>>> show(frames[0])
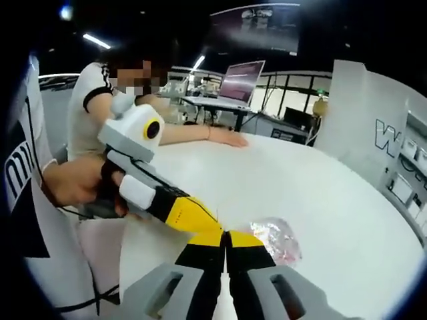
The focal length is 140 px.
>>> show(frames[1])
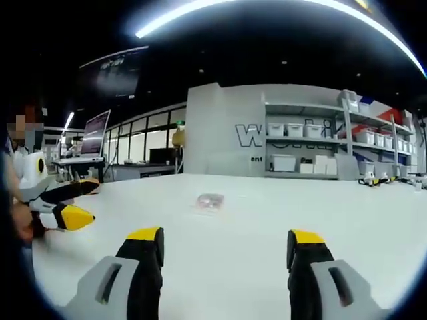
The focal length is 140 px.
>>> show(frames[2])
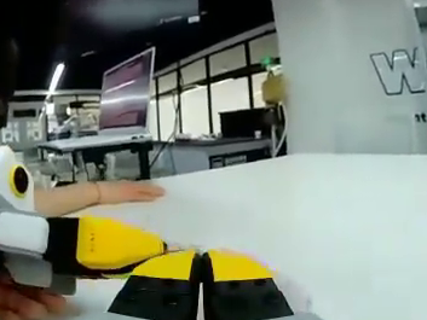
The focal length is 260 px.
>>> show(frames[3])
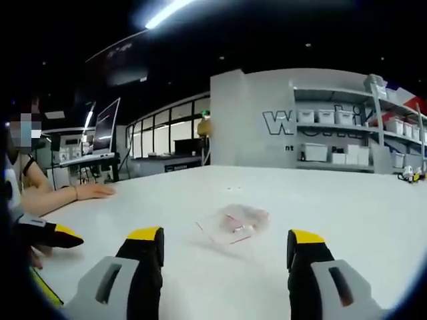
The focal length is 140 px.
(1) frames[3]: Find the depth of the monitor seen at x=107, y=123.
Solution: Roughly 47.3 cm
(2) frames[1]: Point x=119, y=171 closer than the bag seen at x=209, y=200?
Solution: No
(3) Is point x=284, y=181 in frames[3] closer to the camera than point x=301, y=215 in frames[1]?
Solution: No
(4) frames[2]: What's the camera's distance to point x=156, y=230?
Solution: Roughly 34.5 cm
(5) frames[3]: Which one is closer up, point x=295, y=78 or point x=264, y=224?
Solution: Point x=264, y=224
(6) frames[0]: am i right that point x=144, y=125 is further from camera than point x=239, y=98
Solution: No
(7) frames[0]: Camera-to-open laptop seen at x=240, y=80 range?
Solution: Roughly 62.1 cm
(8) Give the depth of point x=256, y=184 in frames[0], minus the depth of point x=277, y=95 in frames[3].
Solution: -292.5 cm
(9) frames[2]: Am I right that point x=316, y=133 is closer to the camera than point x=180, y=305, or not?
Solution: No
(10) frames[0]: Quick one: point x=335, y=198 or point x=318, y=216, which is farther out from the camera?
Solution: Point x=335, y=198
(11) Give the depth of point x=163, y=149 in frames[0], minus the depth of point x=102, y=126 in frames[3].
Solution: -15.6 cm
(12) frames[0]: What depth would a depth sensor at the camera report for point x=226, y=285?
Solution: Roughly 10.2 cm
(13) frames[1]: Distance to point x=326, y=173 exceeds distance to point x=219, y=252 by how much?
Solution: Roughly 241.6 cm
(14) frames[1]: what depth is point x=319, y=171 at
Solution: Roughly 264.8 cm
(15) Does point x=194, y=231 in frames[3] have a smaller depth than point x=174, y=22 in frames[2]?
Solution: Yes
